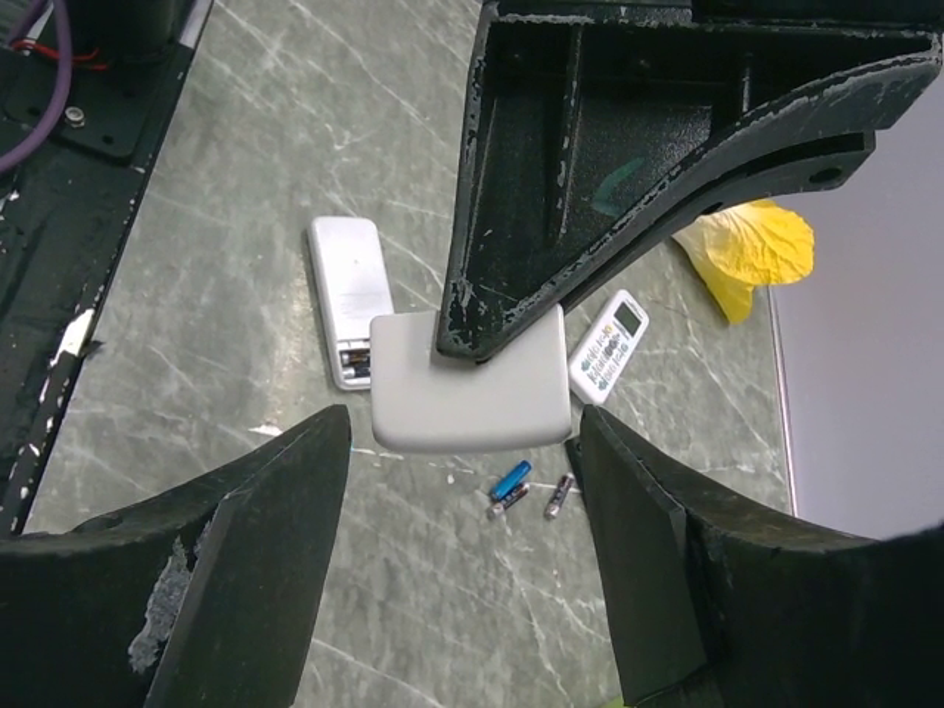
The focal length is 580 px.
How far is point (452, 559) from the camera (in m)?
0.43
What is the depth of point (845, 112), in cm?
12.8
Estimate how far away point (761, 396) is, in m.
0.71
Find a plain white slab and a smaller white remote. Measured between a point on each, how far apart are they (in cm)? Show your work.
Plain white slab: at (434, 404), depth ≈ 14.1 cm
Smaller white remote: at (601, 357), depth ≈ 54.5 cm
Offset across the image ≈ 12.3 cm
Depth offset = 54.5 − 14.1 = 40.4 cm
Total distance = √(offset across the image² + depth offset²) = √(12.3² + 40.4²) = 42.2 cm
